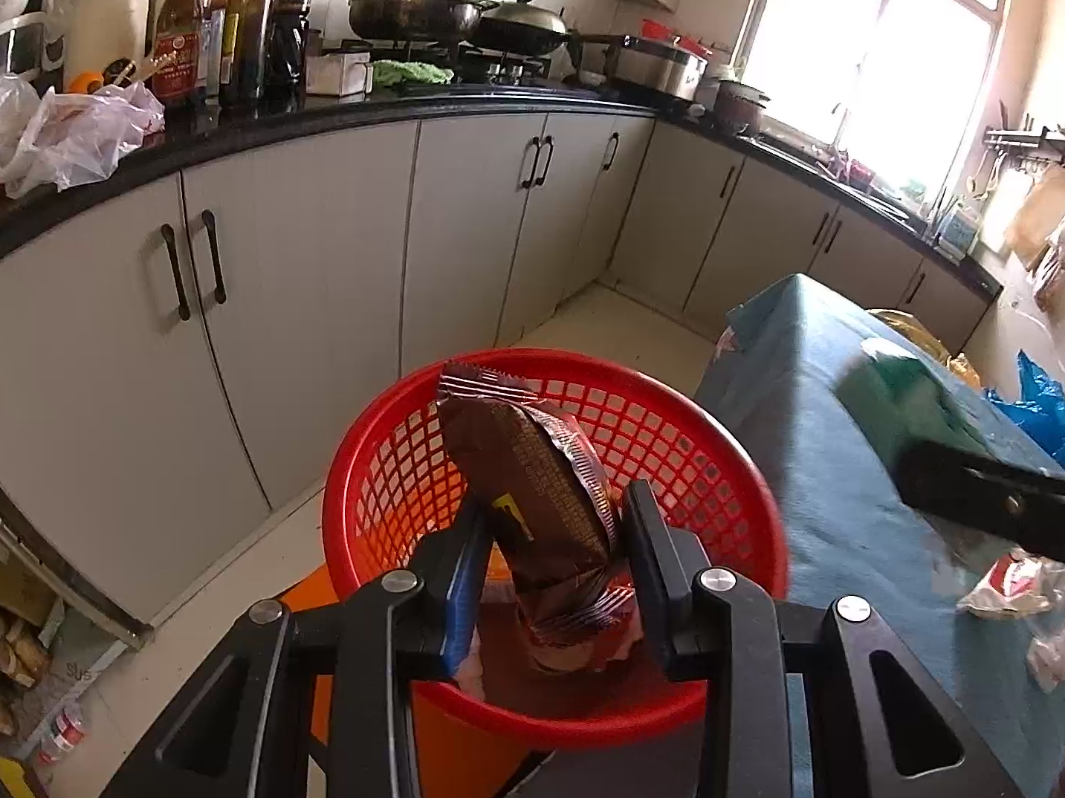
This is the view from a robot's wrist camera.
Not the length, the width: how wide is the brown snack wrapper? No need to be exact. 0.03 metres
What is the distance between the camera and the brown snack wrapper? No need to be exact. 0.10 metres
